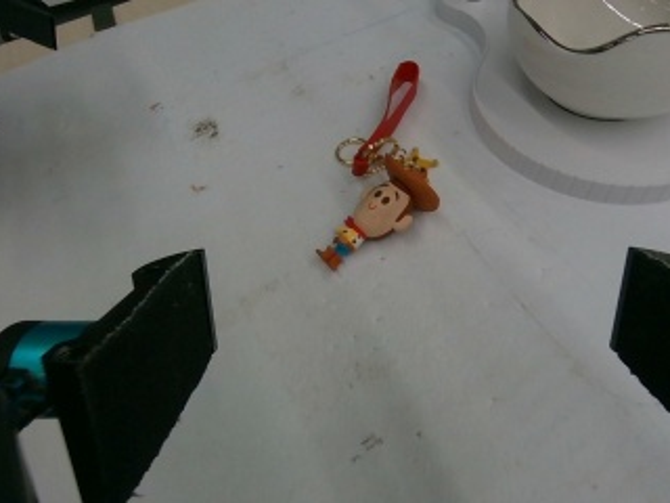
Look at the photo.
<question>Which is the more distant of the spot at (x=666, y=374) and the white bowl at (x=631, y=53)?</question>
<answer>the white bowl at (x=631, y=53)</answer>
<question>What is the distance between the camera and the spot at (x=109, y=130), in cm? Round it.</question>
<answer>34 cm</answer>
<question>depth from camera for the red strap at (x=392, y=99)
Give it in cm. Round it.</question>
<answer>30 cm</answer>
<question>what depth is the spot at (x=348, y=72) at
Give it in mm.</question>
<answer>347 mm</answer>
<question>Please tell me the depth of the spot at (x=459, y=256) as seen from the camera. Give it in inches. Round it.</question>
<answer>10 in</answer>
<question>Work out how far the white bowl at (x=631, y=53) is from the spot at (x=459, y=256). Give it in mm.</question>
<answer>128 mm</answer>
